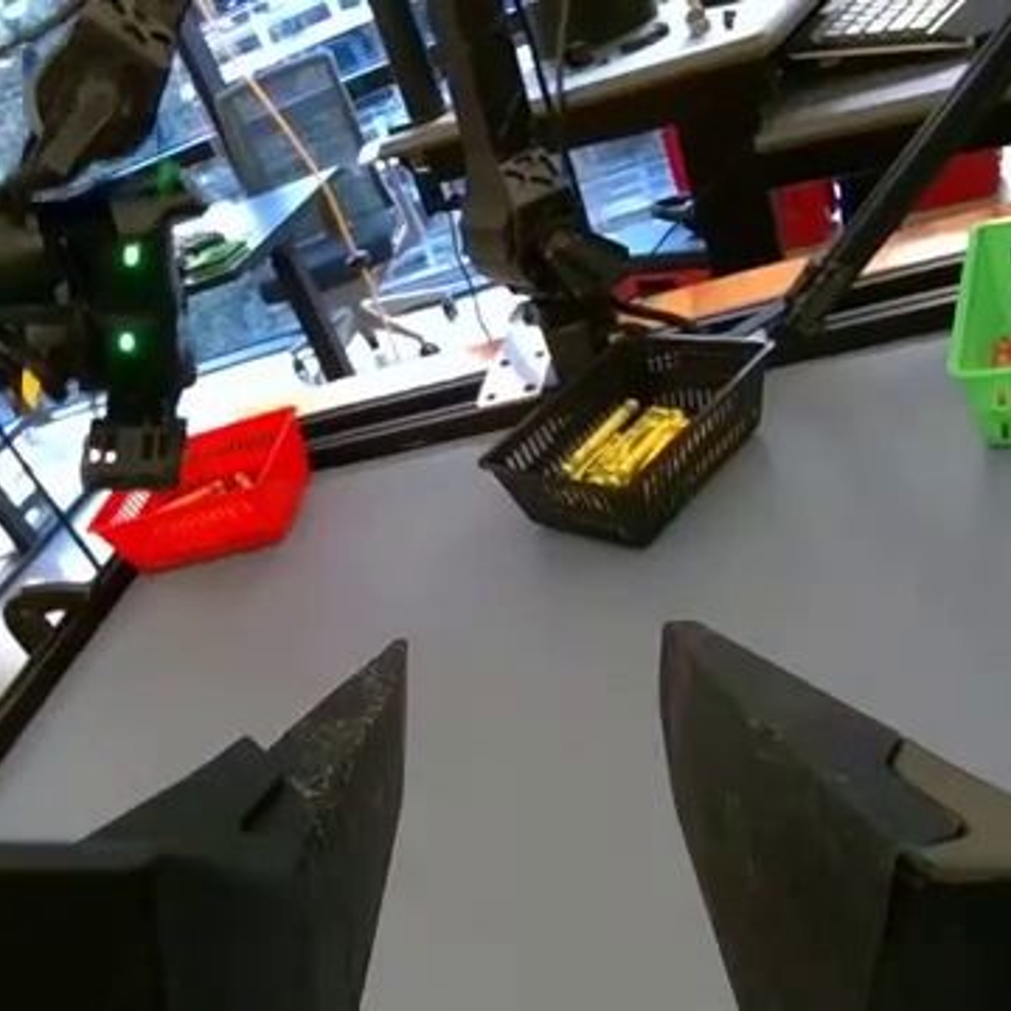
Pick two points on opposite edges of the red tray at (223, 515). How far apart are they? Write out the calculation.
True size ≈ 17.0 cm
Edge pixels: (91, 529), (307, 468)
Apparent size = √((307 - 91)² + (529 - 468)²) = 224 px
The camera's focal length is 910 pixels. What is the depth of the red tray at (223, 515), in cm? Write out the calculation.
Distance = focal length · true size / apparent size = 910 · 17.0 / 224 = 69.1 cm
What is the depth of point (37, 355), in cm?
48.7
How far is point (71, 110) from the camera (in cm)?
43.8
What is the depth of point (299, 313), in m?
2.360
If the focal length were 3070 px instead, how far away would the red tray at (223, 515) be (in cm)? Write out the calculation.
Distance = focal length · true size / apparent size = 3070 · 17.0 / 224 = 233.0 cm
